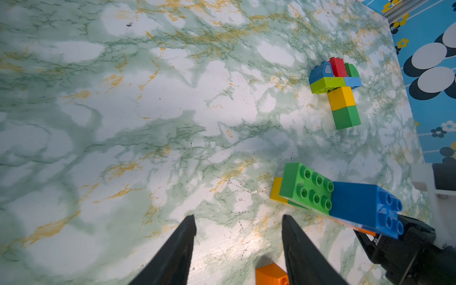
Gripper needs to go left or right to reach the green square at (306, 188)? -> Right.
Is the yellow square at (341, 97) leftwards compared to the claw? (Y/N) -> N.
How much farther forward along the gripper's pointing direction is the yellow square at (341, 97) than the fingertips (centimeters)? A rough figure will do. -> 25 centimeters.
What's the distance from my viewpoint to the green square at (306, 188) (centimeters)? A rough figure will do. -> 14 centimeters.
